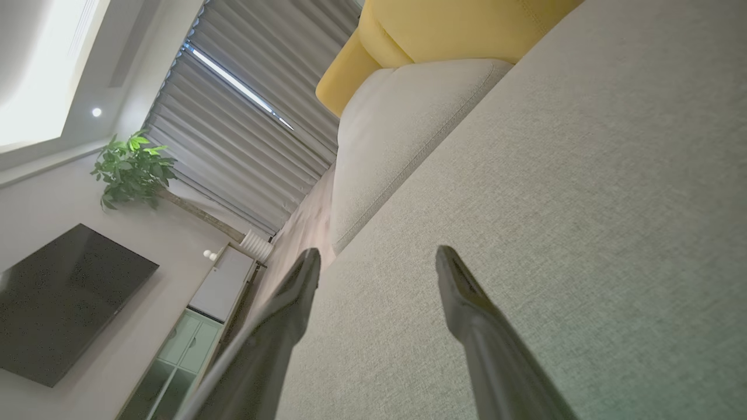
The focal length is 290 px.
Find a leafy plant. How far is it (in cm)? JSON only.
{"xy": [132, 170], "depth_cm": 276.2}
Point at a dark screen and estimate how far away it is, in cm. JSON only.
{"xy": [65, 297], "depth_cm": 189.3}
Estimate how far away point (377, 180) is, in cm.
62.9
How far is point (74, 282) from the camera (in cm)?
200.4
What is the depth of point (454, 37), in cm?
70.6
